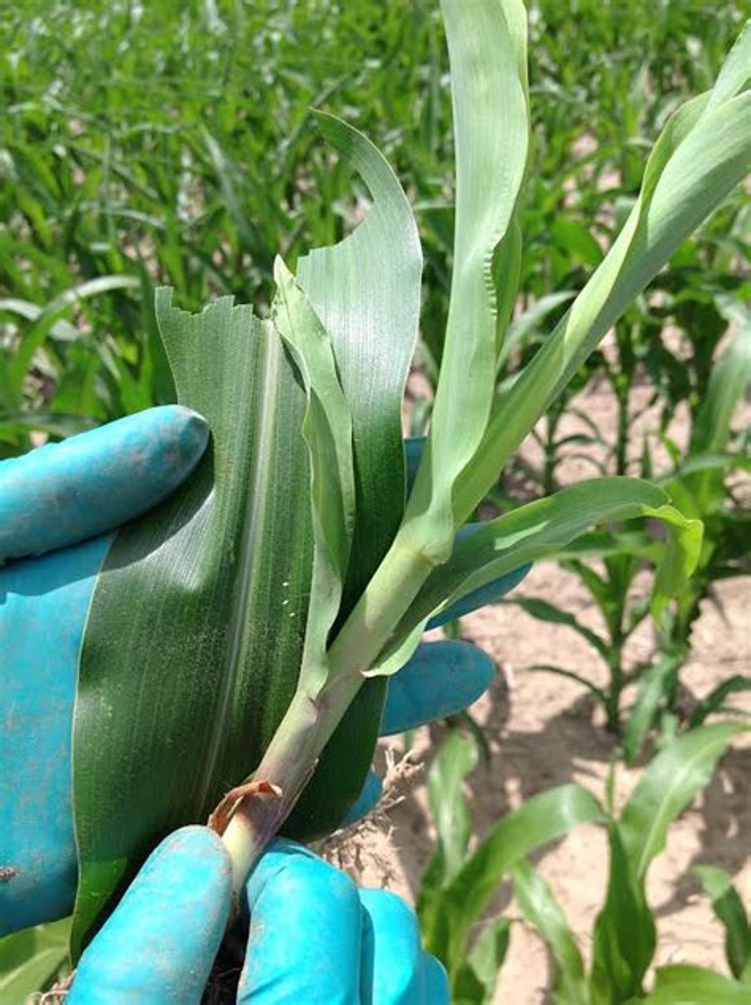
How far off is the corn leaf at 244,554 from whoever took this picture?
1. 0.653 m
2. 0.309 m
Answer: 2
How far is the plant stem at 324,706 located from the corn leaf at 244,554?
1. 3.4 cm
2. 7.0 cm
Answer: 1
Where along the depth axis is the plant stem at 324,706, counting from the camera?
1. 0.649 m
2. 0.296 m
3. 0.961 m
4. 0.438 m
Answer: 2
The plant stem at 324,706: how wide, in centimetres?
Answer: 1.0 cm.
